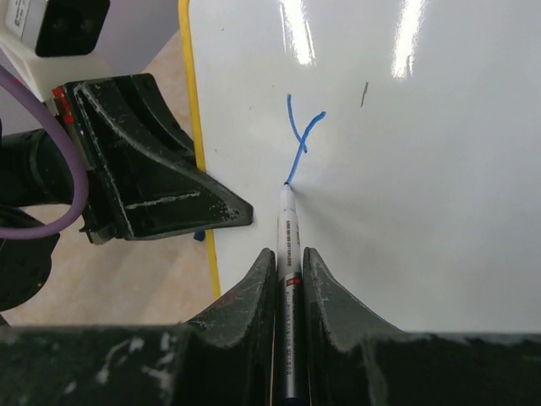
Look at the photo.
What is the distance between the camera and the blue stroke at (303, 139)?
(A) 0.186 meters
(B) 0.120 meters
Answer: (A) 0.186 meters
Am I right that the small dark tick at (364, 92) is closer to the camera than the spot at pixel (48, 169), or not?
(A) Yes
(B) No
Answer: (A) Yes
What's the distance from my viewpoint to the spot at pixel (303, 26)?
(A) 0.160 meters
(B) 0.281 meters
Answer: (A) 0.160 meters
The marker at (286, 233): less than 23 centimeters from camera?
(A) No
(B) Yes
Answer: (B) Yes
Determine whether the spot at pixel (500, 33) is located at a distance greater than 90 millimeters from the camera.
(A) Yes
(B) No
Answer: (A) Yes
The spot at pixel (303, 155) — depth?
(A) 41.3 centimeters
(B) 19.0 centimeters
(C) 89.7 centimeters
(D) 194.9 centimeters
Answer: (B) 19.0 centimeters
